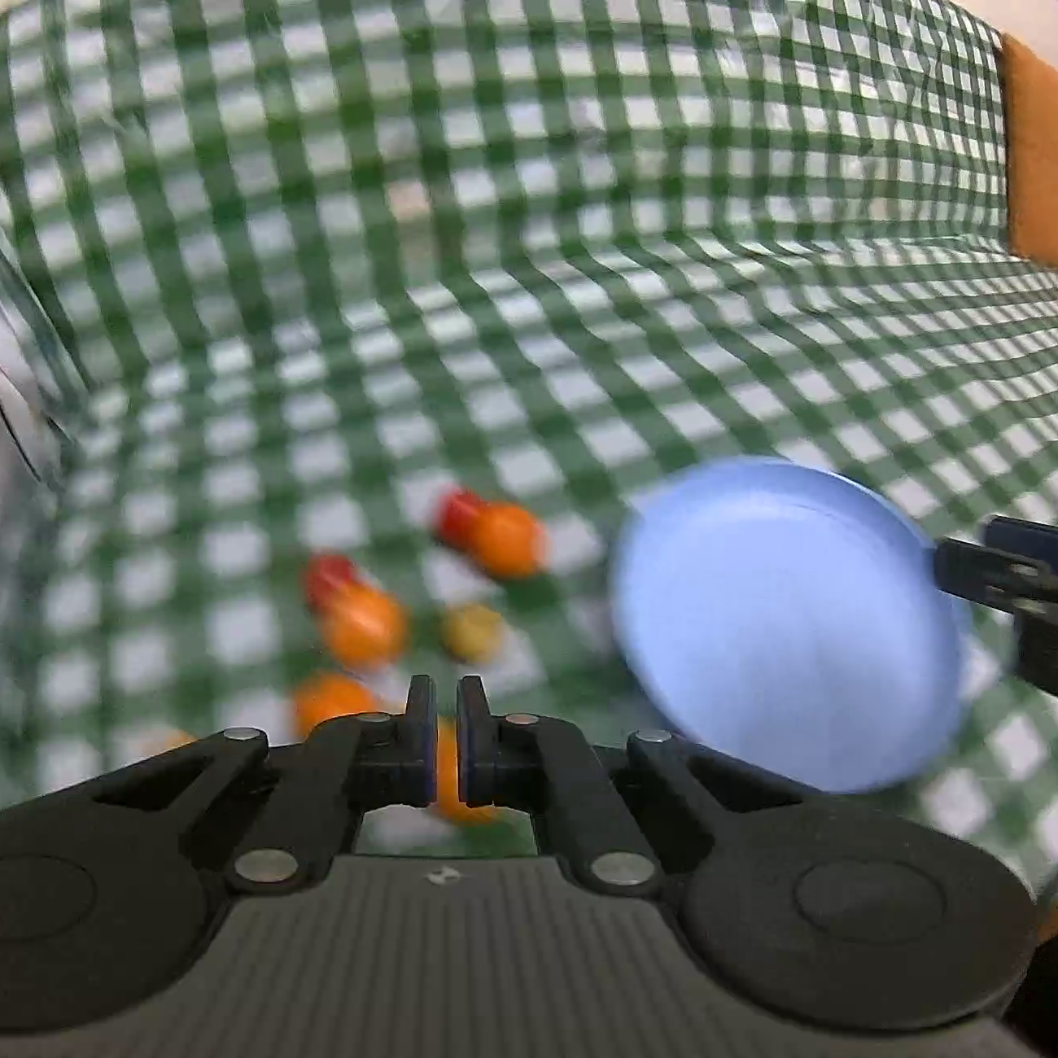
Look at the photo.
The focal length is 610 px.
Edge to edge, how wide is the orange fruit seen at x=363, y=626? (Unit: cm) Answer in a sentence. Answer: I'd estimate 4.0 cm.
